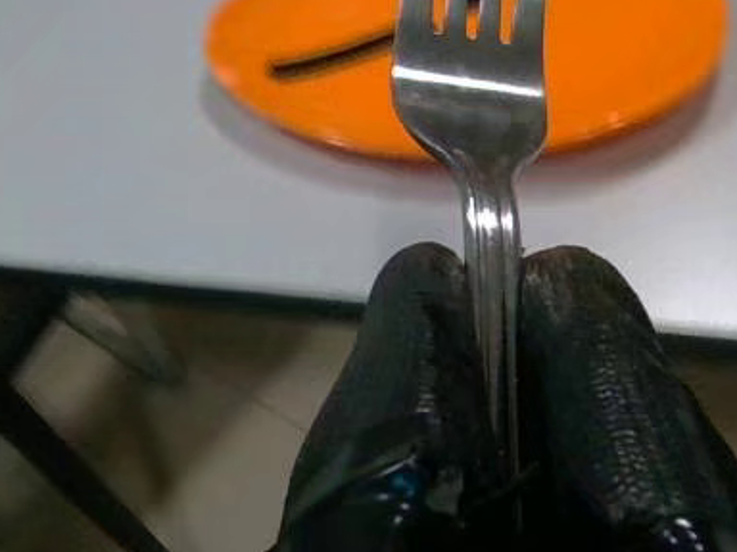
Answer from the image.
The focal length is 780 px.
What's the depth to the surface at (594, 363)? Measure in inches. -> 2.6
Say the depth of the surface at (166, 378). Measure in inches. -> 41.8
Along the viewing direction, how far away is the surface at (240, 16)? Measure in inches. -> 14.0
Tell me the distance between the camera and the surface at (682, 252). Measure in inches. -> 9.2
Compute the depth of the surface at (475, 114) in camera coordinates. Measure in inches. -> 4.3
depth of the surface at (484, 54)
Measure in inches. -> 4.5
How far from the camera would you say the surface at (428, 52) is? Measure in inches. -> 4.5
